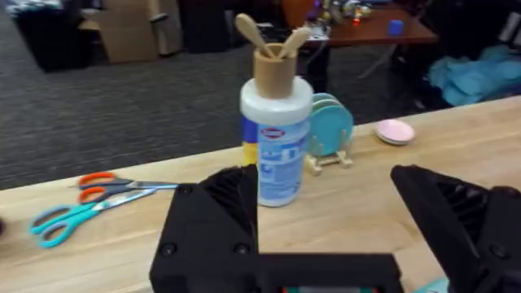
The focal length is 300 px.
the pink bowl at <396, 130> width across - 8 cm
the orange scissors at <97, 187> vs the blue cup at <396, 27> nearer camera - the orange scissors
